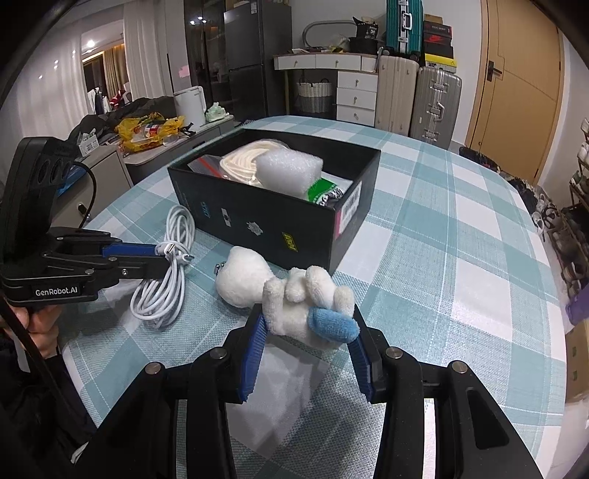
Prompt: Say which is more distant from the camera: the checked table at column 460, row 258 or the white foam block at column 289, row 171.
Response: checked table

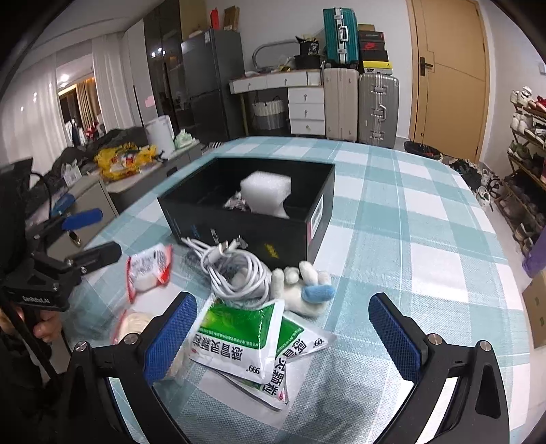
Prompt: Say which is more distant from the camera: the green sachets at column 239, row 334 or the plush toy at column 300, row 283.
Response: plush toy

